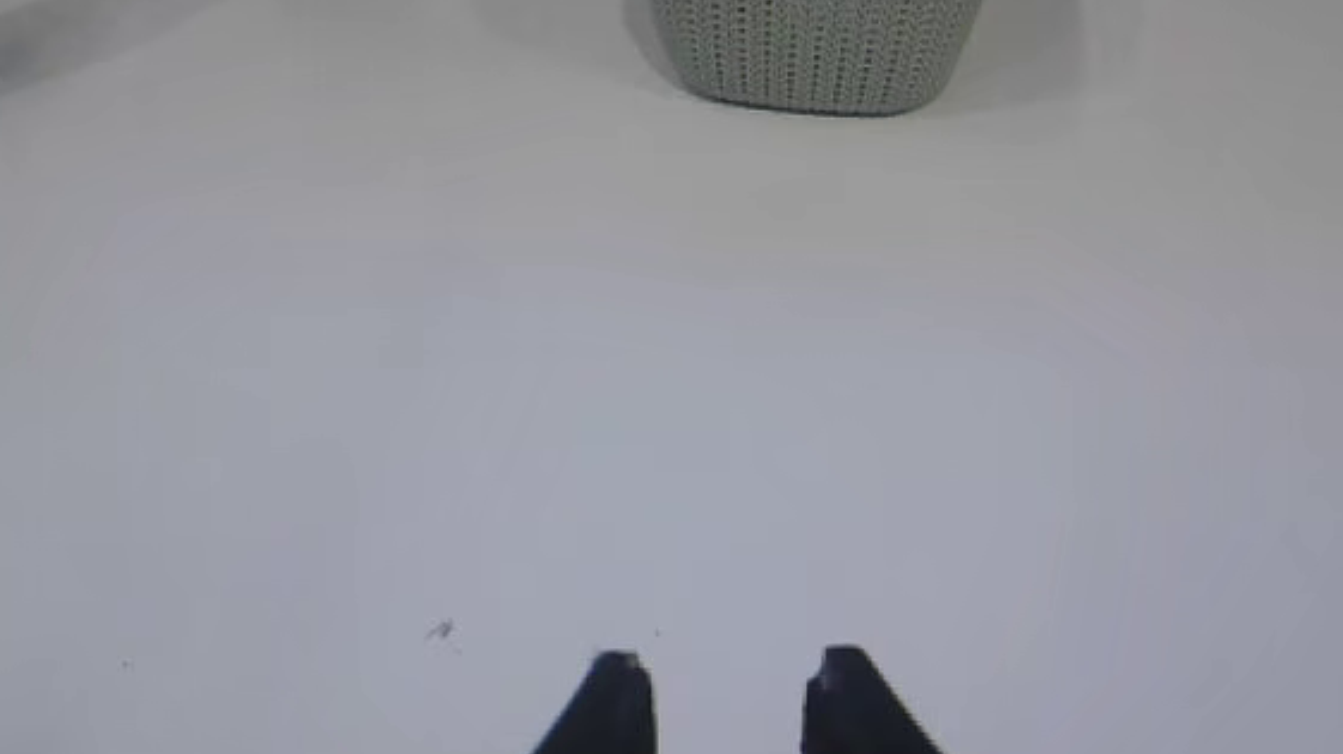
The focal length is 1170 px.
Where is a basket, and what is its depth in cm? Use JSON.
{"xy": [827, 32], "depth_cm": 46.9}
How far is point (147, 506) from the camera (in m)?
0.39
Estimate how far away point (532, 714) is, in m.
0.34
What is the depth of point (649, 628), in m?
0.36
